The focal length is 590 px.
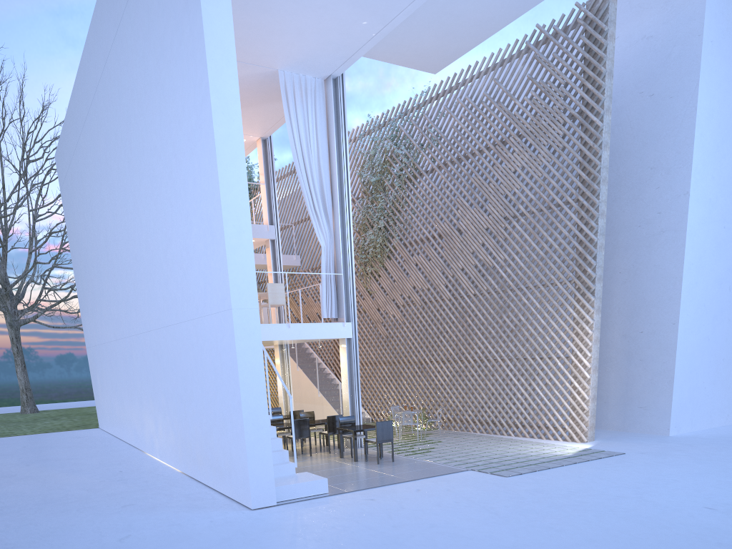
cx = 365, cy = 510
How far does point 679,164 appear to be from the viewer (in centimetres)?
602

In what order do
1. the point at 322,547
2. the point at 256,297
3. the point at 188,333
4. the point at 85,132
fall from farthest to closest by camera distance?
the point at 85,132 > the point at 188,333 > the point at 256,297 > the point at 322,547

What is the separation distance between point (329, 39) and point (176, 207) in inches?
88.0

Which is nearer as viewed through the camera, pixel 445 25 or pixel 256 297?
pixel 256 297

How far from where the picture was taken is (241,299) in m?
3.93

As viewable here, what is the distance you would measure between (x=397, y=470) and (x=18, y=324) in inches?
531

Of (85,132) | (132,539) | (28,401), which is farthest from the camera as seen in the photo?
(28,401)

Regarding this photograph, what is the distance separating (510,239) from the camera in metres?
6.64

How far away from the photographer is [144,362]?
6.48m

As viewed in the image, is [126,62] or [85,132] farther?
[85,132]

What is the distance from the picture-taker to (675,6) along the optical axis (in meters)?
5.80

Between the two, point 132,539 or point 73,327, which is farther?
point 73,327

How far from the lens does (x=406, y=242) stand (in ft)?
26.0

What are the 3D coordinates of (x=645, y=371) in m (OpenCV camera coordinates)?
(3.20, -1.60, 6.73)

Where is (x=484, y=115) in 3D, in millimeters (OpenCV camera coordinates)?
(1325, -4429, 6586)

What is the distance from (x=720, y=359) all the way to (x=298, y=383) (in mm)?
5998

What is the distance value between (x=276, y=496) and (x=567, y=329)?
3.86m

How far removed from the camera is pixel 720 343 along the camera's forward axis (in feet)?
22.3

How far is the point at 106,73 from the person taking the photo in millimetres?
5649

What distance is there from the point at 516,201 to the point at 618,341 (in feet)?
6.54

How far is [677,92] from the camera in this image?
5921 millimetres

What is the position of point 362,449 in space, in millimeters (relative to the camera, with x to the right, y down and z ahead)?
(-37, -704, 6705)

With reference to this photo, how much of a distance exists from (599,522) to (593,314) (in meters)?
3.45
